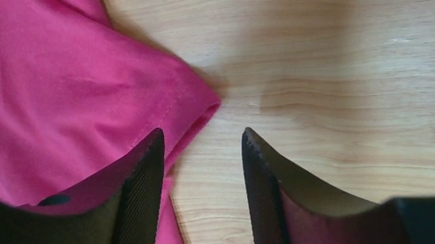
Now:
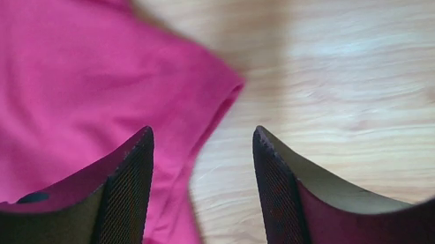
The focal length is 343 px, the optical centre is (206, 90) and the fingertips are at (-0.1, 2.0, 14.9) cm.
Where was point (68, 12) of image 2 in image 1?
[48, 19]
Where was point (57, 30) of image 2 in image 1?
[41, 36]
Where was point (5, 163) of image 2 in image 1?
[4, 156]
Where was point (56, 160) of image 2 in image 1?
[49, 158]
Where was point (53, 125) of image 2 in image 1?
[42, 125]
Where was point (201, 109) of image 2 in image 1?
[175, 125]
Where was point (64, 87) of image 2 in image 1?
[50, 91]
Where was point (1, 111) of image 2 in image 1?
out of view
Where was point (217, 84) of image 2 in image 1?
[191, 100]
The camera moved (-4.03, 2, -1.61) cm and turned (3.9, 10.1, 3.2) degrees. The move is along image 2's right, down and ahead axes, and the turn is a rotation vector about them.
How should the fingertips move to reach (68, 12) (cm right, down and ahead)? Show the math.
Match in image 1: (48, 19)
Lens distortion: small
Without the rotation = (48, 19) rotated by (-3.9, -10.1, -3.2) degrees = (-34, 48)
Parallax in x = -34 − 68 = -102 px
Pixels from centre = -34 − 206 = -240 px
Depth = (focal length × move right − pixels from centre × move ahead) / parallax = (343 × (-4.03) − (-240) × (-1.61)) / (-102) = (-1382.29 − 386.4) / (-102) = -1768.69 / (-102) = 17.3 cm
Right of the camera = (x − centre x) × depth / focal length = (68 − 206) × 17.3 / 343 = -7.0 cm
Down from the camera = (y − centre y) × depth / focal length = (12 − 90) × 17.3 / 343 = -3.9 cm
Offset = (right, down, depth) − fingertips = (-7.0, -3.9, 17.3) − (-0.1, 2.0, 14.9) = (-6.9, -5.9, 2.4) cm
Between the fingers? no
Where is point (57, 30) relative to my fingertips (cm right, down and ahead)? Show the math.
Match in image 1: (41, 36)
Lens distortion: small
Without the rotation = (41, 36) rotated by (-3.9, -10.1, -3.2) degrees = (-42, 67)
Parallax in x = -42 − 57 = -99 px
Pixels from centre = -42 − 206 = -248 px
Depth = (focal length × move right − pixels from centre × move ahead) / parallax = (343 × (-4.03) − (-248) × (-1.61)) / (-99) = (-1382.29 − 399.28) / (-99) = -1781.57 / (-99) = 18.0 cm
Right of the camera = (x − centre x) × depth / focal length = (57 − 206) × 18.0 / 343 = -7.8 cm
Down from the camera = (y − centre y) × depth / focal length = (30 − 90) × 18.0 / 343 = -3.1 cm
Offset = (right, down, depth) − fingertips = (-7.8, -3.1, 18.0) − (-0.1, 2.0, 14.9) = (-7.7, -5.1, 3.1) cm
Between the fingers? no
